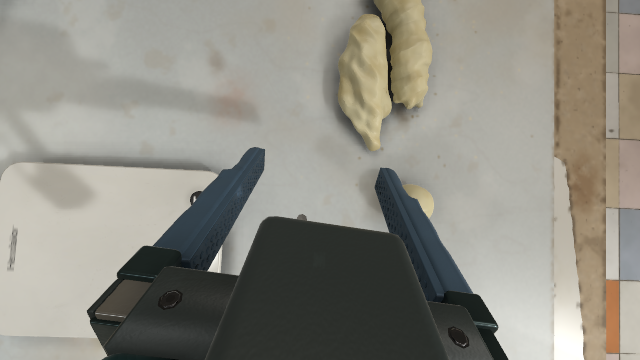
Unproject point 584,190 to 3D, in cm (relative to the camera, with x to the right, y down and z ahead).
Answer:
(30.8, 1.2, 27.4)

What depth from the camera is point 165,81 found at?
26.0 cm

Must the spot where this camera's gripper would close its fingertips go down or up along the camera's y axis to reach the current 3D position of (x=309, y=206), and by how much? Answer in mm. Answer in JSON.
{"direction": "down", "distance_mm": 38}

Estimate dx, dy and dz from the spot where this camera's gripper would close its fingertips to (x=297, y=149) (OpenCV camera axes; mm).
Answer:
(-26, -26, 94)

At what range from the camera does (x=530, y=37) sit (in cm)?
27.7

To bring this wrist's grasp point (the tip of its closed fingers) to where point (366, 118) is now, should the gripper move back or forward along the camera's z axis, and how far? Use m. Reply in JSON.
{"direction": "forward", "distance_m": 0.077}

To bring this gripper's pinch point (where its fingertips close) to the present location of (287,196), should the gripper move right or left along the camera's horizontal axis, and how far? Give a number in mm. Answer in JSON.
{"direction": "left", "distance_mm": 37}

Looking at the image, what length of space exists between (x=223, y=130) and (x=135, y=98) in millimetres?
102

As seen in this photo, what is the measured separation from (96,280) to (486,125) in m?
0.45

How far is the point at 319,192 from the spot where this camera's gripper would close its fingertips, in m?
0.10

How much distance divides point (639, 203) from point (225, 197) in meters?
1.86

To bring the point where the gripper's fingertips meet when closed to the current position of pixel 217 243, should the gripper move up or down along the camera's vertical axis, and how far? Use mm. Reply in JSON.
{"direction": "down", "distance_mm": 34}

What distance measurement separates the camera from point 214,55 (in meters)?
0.26

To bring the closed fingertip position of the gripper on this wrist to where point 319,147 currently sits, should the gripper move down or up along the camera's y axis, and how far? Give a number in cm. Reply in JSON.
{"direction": "up", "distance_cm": 2.8}

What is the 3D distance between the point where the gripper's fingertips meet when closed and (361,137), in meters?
0.11

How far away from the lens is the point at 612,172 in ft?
3.66

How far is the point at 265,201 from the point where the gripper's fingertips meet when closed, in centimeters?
11.4

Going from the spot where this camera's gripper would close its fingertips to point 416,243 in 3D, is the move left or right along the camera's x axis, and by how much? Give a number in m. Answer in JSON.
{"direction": "right", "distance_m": 0.040}

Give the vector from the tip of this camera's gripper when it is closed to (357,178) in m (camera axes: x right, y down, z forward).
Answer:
(0.041, 0.007, 0.095)

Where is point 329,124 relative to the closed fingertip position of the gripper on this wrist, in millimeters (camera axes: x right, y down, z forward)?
(10, -54, 96)
